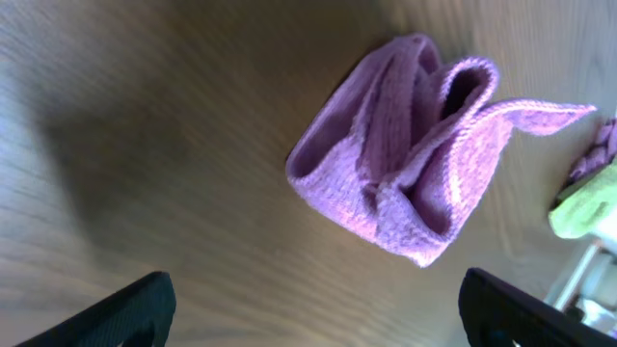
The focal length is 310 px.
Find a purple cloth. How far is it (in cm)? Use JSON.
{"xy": [392, 160], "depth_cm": 14.2}
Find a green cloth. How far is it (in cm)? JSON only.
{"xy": [588, 198], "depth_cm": 49.1}
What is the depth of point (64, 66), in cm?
9.6
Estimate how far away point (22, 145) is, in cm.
9.7
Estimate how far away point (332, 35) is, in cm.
14.9
